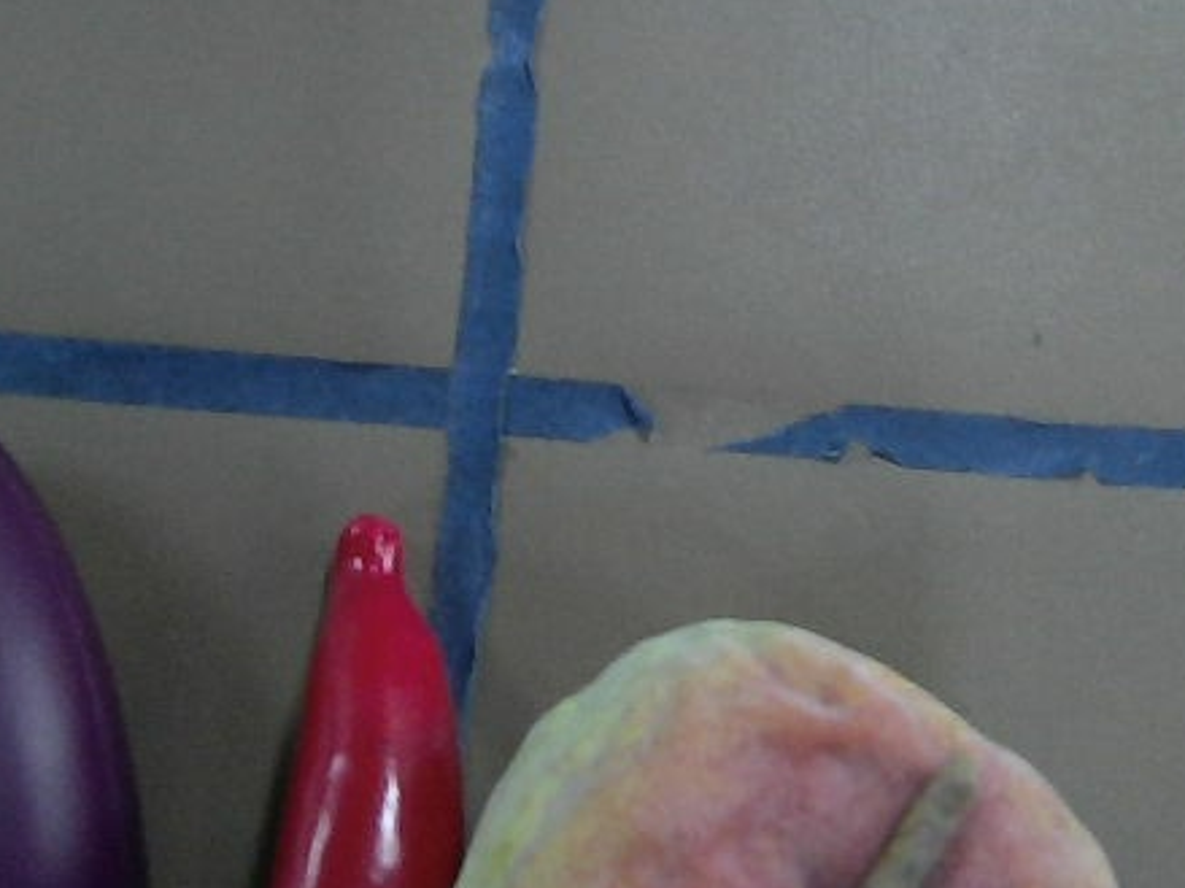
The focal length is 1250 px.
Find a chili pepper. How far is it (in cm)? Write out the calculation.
Location: (373, 821)
Opposite edges: (293, 768), (460, 786)
Span in pixels = sqrt((460 - 293)^2 + (786 - 768)^2) = 168 px
Actual span ≈ 2.3 cm
Distance from the camera = focal length * actual span / span in pixels = 1250 * 2.3 / 168 = 17.1 cm
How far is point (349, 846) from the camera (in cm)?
15.9
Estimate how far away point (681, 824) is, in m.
0.133
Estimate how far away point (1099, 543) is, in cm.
20.4
